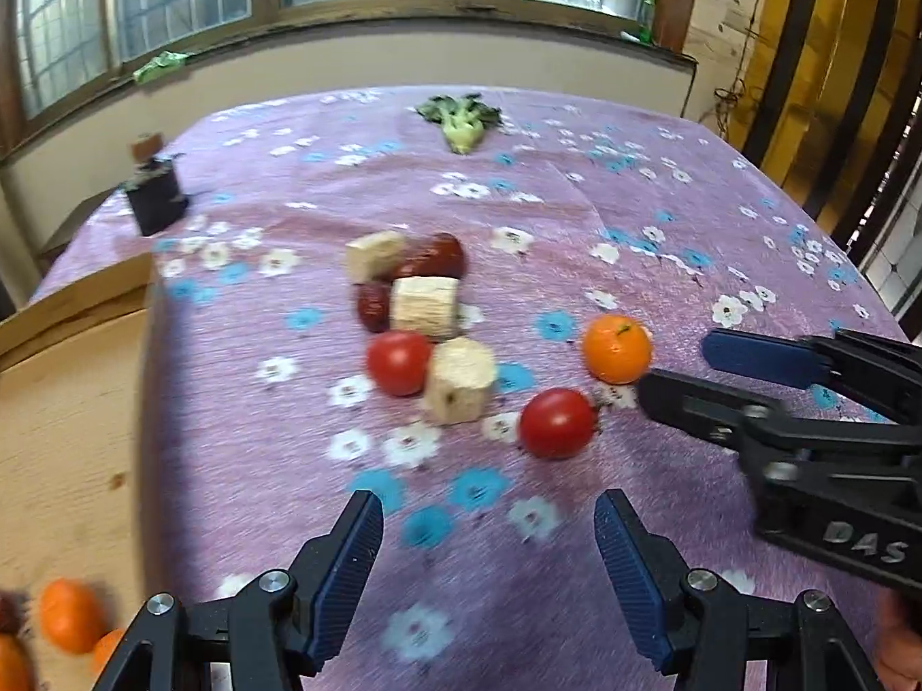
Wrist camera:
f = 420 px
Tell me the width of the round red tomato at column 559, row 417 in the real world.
about 3.2 cm
